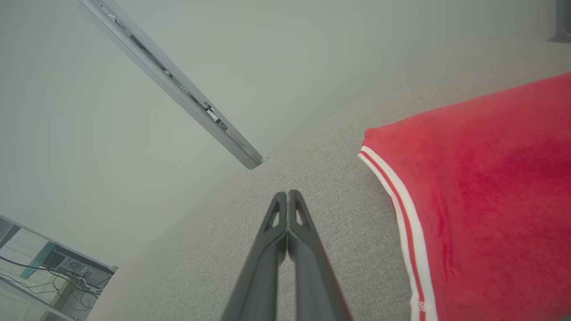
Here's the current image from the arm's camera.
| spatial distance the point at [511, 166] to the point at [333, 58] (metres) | 0.58 |
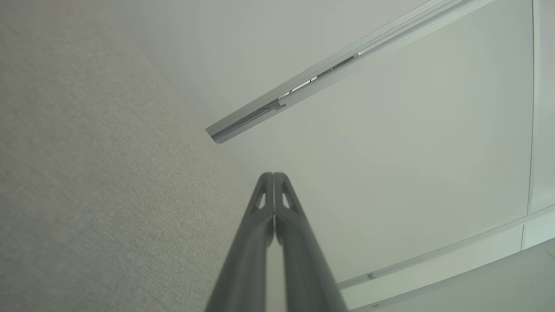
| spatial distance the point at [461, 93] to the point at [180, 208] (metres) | 0.88 |
